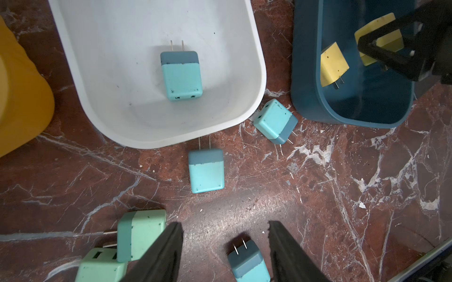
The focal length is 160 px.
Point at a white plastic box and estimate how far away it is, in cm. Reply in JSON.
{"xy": [116, 34], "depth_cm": 18.2}
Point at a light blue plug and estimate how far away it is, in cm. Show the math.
Pixel: (275, 122)
Endpoints: (261, 109), (289, 135)
Span in the image = sqrt((289 - 261)**2 + (135 - 109)**2) = 38 px
Actual span ~ 4.9 cm
Distance from the camera = focal length * actual span / span in the image = 160 * 4.9 / 38 = 20.6 cm
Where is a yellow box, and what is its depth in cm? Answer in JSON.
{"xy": [389, 42], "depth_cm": 19.5}
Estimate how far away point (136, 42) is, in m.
0.19
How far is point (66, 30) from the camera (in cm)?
11.8
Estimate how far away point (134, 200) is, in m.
0.19
